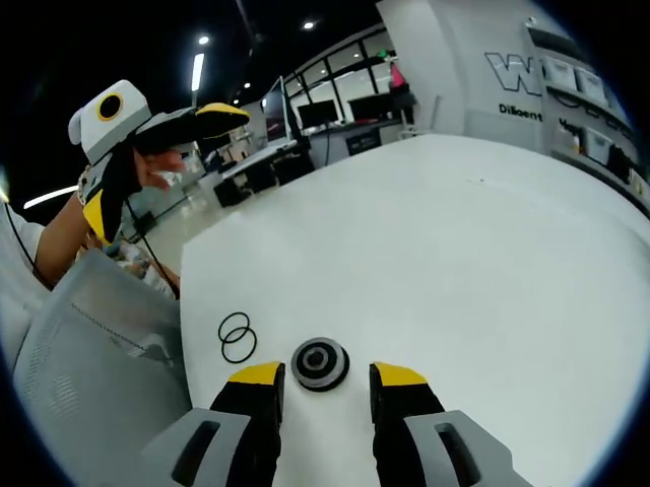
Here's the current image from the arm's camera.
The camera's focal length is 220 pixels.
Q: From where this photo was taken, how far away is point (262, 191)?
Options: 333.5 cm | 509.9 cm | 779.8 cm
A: 333.5 cm
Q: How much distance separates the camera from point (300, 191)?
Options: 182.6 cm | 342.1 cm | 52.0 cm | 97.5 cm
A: 52.0 cm
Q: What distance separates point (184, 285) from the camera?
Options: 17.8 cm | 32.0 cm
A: 32.0 cm
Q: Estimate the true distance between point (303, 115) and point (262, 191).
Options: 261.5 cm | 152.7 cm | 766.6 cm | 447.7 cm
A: 152.7 cm
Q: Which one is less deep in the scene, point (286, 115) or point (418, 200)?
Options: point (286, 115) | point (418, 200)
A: point (418, 200)
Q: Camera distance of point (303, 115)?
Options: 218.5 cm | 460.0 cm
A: 218.5 cm
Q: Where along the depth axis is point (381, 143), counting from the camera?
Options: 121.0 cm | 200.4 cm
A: 200.4 cm
